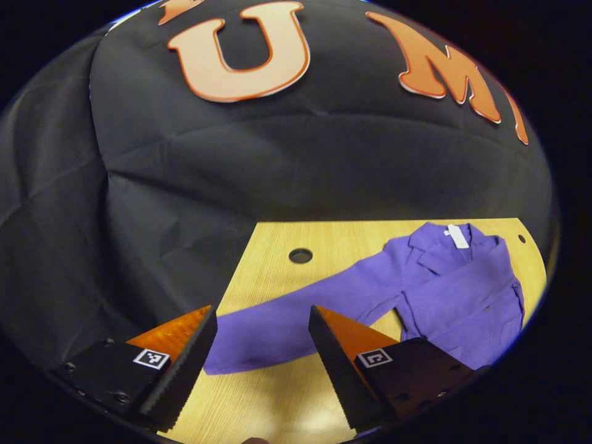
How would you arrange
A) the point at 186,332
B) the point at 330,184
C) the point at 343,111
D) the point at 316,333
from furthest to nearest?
1. the point at 330,184
2. the point at 343,111
3. the point at 316,333
4. the point at 186,332

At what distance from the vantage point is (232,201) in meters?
0.540

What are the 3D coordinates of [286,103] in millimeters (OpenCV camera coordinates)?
(-7, -276, 338)

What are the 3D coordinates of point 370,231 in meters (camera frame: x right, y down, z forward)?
(0.219, 0.029, 0.543)

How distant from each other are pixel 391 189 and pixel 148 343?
0.567 metres

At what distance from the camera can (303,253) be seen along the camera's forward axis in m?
0.494

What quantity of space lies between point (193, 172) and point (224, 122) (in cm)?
17.8

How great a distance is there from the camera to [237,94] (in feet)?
1.039

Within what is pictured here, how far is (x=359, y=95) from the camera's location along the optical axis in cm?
31.2

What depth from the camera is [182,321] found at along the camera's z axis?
10.2cm

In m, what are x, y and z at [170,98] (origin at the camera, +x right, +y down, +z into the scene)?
(-0.267, -0.335, 0.299)

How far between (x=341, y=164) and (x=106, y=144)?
0.677m

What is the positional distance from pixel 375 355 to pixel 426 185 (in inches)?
21.26

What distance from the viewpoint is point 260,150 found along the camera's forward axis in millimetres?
422

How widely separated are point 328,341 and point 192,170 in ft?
1.657

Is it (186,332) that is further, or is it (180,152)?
(180,152)

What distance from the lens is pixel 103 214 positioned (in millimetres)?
410

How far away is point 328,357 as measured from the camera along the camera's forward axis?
0.095 m

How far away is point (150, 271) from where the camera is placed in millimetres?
536

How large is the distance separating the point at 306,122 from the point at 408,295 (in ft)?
1.503

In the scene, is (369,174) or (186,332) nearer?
(186,332)

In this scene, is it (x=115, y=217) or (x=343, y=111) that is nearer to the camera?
(x=343, y=111)

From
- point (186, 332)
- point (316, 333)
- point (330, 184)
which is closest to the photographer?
point (186, 332)
